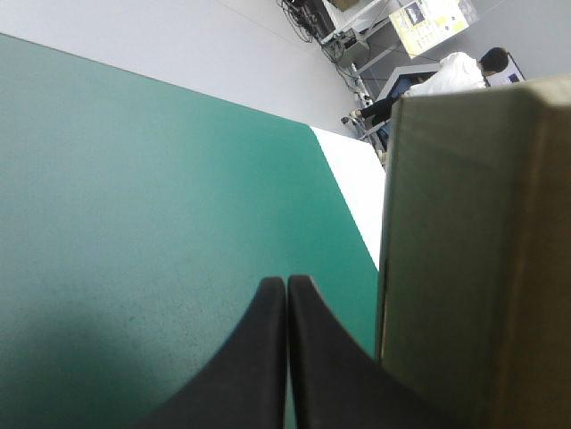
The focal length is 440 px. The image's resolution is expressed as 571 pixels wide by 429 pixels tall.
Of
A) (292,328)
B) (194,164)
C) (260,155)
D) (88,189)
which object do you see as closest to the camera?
(292,328)

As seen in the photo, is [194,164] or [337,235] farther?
[337,235]

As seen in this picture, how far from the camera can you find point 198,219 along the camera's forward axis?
0.574 metres

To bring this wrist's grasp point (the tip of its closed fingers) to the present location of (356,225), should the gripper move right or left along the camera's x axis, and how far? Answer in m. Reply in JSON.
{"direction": "right", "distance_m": 0.160}

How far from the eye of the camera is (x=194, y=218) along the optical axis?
1.863 ft

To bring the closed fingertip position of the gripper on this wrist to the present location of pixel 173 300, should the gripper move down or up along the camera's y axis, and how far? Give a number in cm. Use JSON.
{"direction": "down", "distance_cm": 8.6}

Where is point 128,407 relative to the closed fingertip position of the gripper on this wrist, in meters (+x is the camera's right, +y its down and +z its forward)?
(-0.136, 0.156, 0.268)

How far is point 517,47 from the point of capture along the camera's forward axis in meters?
3.740

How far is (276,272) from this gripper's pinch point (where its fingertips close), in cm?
53.7

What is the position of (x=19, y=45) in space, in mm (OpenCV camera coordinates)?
(-284, -159, 482)

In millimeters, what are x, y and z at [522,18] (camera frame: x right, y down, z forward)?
(1985, -1438, 3684)

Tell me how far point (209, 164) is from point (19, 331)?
1.141ft

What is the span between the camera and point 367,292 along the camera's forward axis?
84.4cm

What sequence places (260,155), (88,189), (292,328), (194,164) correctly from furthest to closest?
(260,155) → (194,164) → (88,189) → (292,328)

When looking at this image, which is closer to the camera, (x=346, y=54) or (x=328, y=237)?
(x=328, y=237)

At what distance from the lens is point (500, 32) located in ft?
12.399

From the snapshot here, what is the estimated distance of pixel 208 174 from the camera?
0.635 metres

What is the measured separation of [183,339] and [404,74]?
11.288 ft

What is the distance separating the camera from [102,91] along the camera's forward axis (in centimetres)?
54.9

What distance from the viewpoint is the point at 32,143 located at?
43.9 cm

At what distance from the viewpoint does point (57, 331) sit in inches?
14.70

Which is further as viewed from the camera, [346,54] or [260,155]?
[346,54]

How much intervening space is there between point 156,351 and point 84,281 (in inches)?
3.86

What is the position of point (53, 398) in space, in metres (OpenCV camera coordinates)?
(-0.177, 0.160, 0.347)

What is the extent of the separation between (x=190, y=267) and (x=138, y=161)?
5.68 inches

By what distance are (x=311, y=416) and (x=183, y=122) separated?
0.621 m

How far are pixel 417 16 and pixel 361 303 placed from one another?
3594 mm
